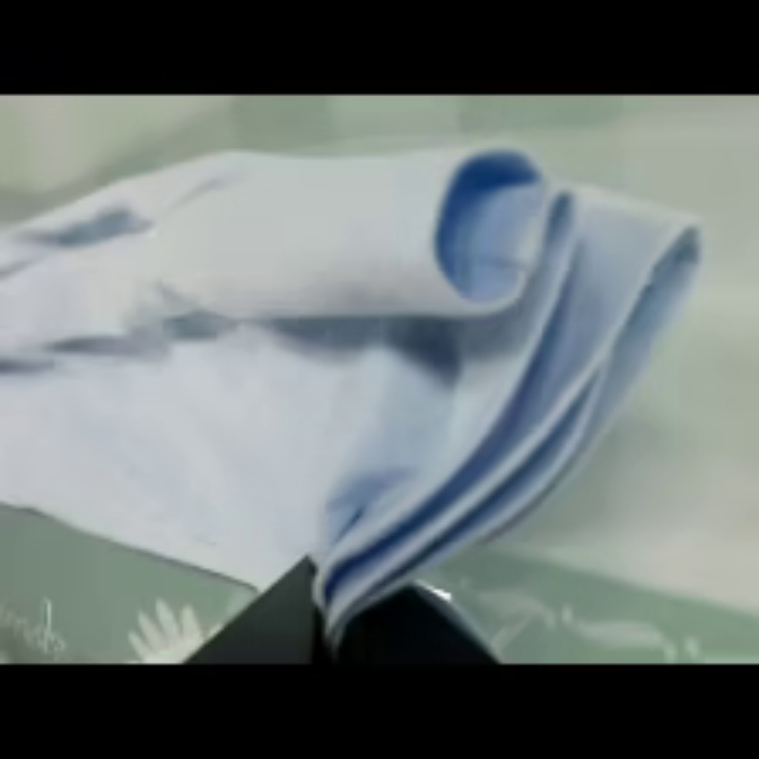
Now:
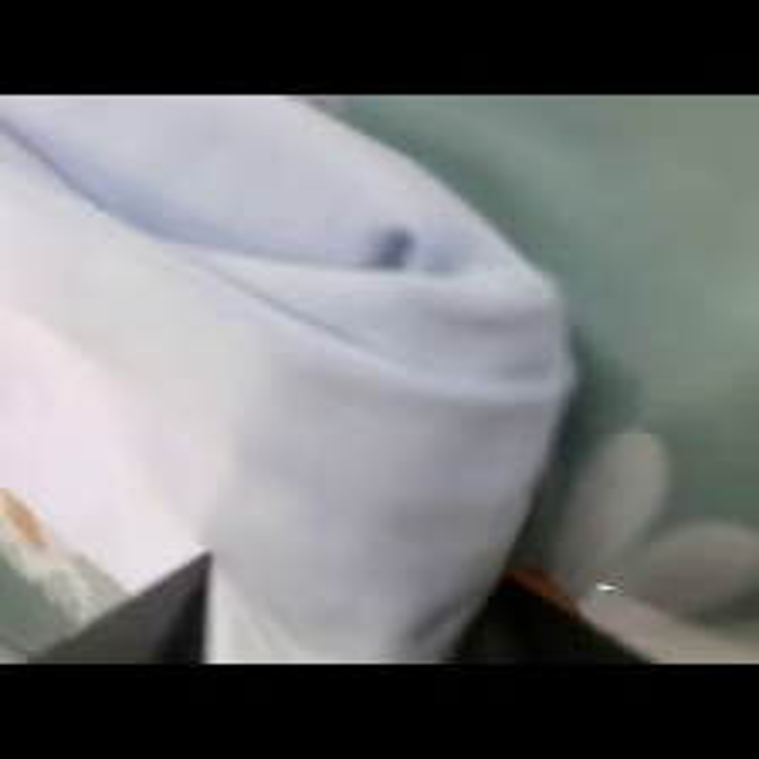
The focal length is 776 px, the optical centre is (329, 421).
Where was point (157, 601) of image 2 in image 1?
on the gripper
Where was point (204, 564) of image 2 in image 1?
on the gripper
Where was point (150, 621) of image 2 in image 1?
on the gripper
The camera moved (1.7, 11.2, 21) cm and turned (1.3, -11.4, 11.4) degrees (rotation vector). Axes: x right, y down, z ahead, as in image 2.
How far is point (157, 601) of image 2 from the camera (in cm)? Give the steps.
Match in image 1: it moves with the camera, so can't triangulate
Estimated depth ~ 15.8 cm
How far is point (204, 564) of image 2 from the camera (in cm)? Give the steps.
Match in image 1: it moves with the camera, so can't triangulate
Estimated depth ~ 18.6 cm
